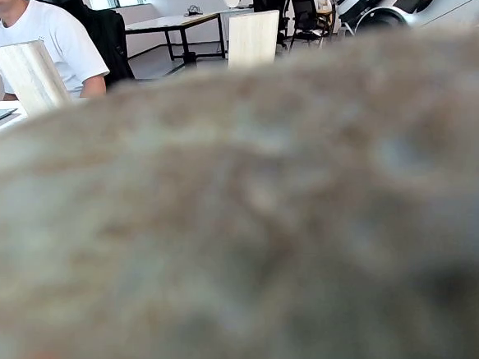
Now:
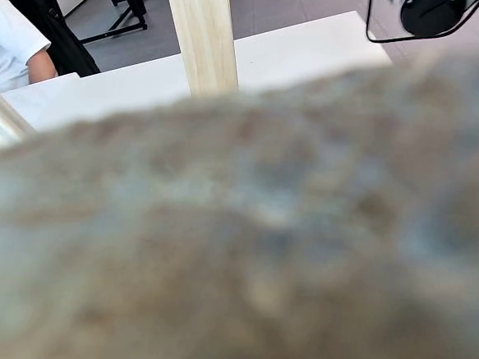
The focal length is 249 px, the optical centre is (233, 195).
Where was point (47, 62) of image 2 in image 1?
[101, 85]
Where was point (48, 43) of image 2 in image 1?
[107, 70]
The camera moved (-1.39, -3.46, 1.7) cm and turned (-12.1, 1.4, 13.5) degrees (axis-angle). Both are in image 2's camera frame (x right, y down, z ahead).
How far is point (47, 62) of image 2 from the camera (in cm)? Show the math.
Match in image 1: (101, 85)
Lens distortion: small
With the camera's turn undone = (101, 85) rotated by (12.1, -1.4, -13.5) degrees = (46, 54)
Shift in y = 54 - 62 = -8 px, too small to triangulate
Estimated depth ≈ 94.2 cm
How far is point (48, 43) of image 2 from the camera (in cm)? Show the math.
Match in image 1: (107, 70)
Lens distortion: small
With the camera's turn undone = (107, 70) rotated by (12.1, -1.4, -13.5) degrees = (46, 34)
Shift in y = 34 - 43 = -9 px, too small to triangulate
Estimated depth ≈ 92.4 cm
